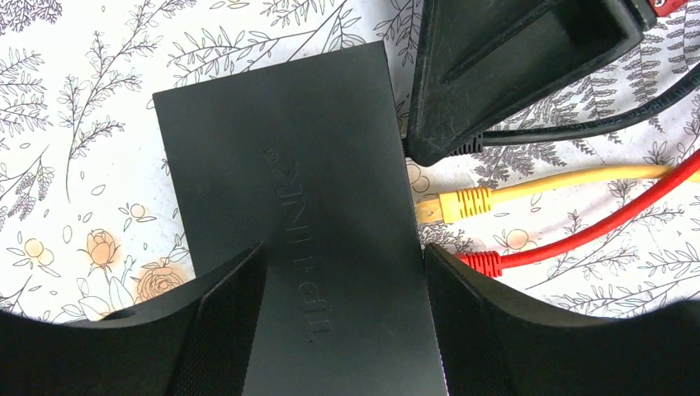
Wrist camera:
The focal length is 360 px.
1. Is the small black adapter at (281, 132) less than 3 cm from the gripper's fingertips? Answer yes or no.
no
